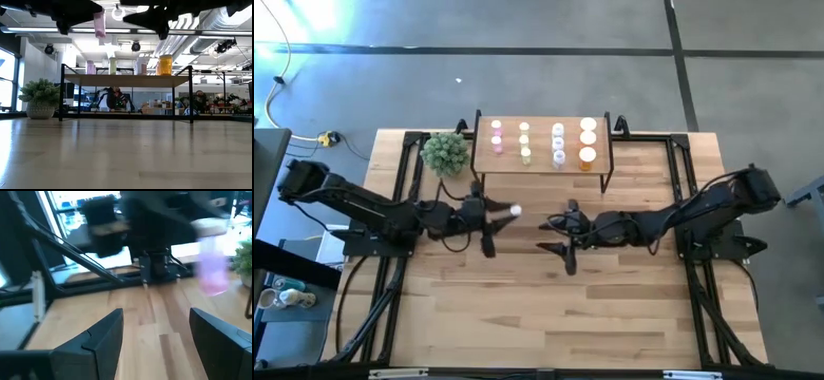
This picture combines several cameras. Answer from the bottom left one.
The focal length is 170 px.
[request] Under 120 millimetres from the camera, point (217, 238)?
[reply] No.
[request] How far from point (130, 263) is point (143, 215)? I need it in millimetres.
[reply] 530 millimetres.
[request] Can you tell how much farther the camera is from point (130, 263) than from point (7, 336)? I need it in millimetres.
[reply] 228 millimetres.
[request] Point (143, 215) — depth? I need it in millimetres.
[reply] 168 millimetres.
